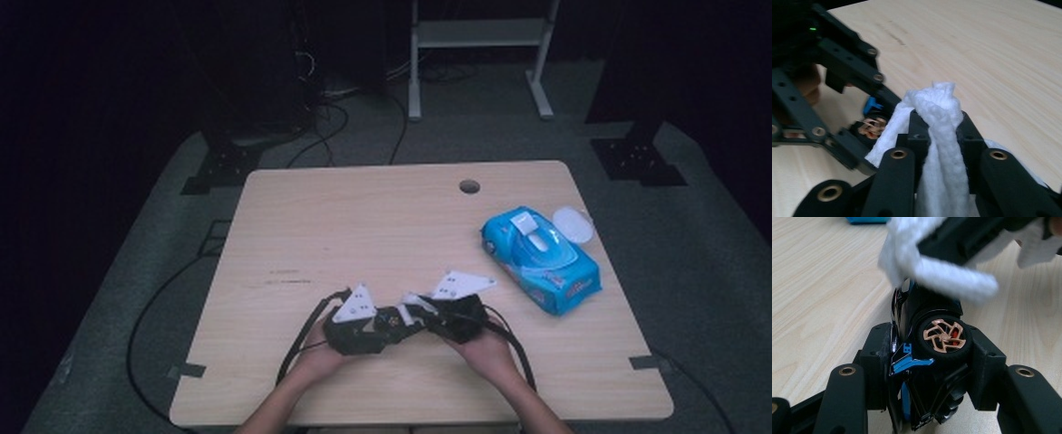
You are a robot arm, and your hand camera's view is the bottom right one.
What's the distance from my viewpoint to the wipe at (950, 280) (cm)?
around 7.4cm
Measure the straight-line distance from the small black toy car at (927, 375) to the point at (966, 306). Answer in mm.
around 120mm
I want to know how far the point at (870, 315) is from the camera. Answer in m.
around 0.171m
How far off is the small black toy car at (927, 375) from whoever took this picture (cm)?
around 7.9cm
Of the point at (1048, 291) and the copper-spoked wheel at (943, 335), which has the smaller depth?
the copper-spoked wheel at (943, 335)
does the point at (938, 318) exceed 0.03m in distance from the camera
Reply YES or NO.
YES
